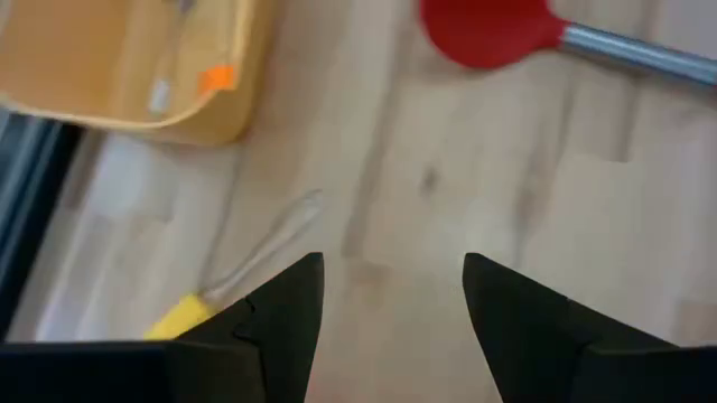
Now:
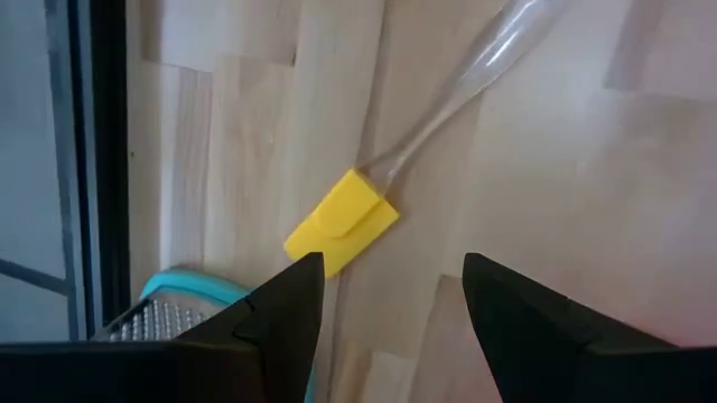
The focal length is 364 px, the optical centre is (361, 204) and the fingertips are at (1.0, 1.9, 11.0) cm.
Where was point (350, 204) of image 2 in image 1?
[185, 316]
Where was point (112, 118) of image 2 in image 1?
[29, 244]
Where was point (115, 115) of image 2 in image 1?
[33, 243]
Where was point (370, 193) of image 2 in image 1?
[199, 310]
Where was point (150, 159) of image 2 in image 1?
[50, 277]
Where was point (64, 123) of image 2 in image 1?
out of view
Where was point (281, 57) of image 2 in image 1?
[162, 215]
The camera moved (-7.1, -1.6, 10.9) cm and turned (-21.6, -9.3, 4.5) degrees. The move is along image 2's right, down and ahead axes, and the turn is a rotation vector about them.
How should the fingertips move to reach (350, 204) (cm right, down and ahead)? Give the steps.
Same point in image 1: (185, 316)
Lens distortion: small
Without the rotation = (185, 316) rotated by (21.6, 9.3, -4.5) degrees = (263, 183)
Shift in x = 263 − 350 = -87 px
Pixels from centre = 263 − 361 = -98 px
Depth = (focal length × move right − pixels from centre × move ahead) / shift = (364 × (-7.1) − (-98) × 10.9) / (-87) = (-2584.4 − (-1068.2)) / (-87) = -1516.2 / (-87) = 17.4 cm
Right of the camera = (x − centre x) × depth / focal length = (350 − 361) × 17.4 / 364 = -0.5 cm
Down from the camera = (y − centre y) × depth / focal length = (204 − 204) × 17.4 / 364 = 0.0 cm
Offset = (right, down, depth) − fingertips = (-0.5, 0.0, 17.4) − (1.0, 1.9, 11.0) = (-1.5, -1.9, 6.4) cm
Would closing now pinch that exact spot? no
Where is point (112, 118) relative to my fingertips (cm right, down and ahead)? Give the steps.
Same point in image 1: (29, 244)
Lens distortion: small, but the shift is too small to rely on once the turn is undone
Depth by eye ≈ 19.3 cm
Right of the camera ≈ -13.4 cm
Down from the camera ≈ -4.6 cm
Offset = (right, down, depth) − fingertips = (-13.4, -4.6, 19.3) − (1.0, 1.9, 11.0) = (-14.4, -6.5, 8.3) cm
Would closing now pinch that exact spot? no
